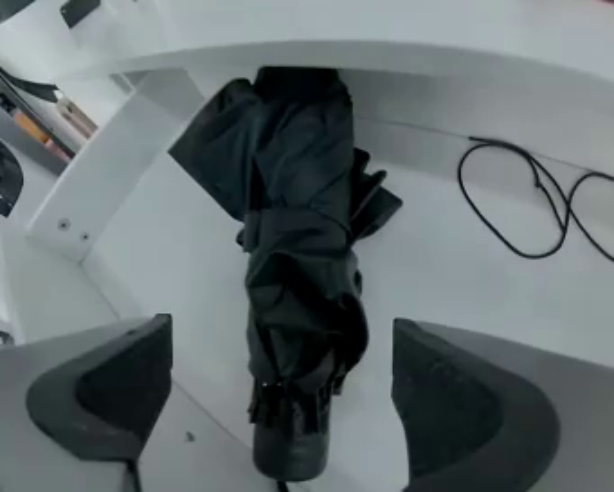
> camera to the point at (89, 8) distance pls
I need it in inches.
20.5 in
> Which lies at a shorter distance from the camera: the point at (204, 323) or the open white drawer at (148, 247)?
the point at (204, 323)
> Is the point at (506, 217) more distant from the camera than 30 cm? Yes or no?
no
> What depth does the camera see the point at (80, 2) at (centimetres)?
48.4 cm
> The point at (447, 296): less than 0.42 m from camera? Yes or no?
yes
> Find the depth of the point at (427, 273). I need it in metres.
0.185 m
